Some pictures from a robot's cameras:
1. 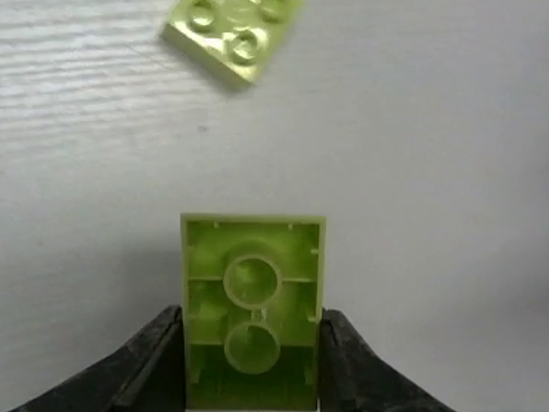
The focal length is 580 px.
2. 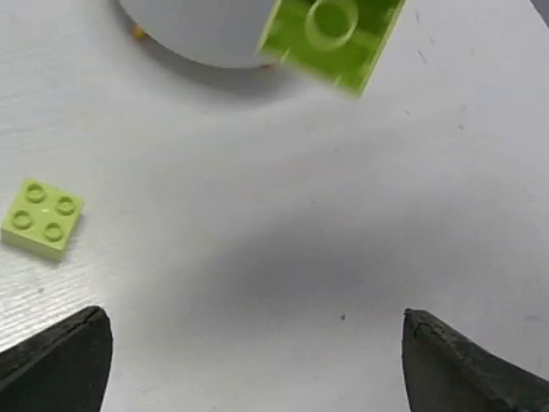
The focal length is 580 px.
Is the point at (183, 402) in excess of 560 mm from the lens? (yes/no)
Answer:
No
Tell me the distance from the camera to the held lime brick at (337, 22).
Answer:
Roughly 161 mm from the viewpoint.
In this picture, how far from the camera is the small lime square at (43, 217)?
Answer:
294 mm from the camera.
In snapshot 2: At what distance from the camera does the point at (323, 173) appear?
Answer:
Maybe 403 mm.
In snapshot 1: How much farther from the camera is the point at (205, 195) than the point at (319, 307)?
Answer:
About 69 mm further away.
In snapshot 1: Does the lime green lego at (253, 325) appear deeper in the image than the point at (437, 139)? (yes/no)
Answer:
No
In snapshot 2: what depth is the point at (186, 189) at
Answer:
Somewhere near 356 mm.
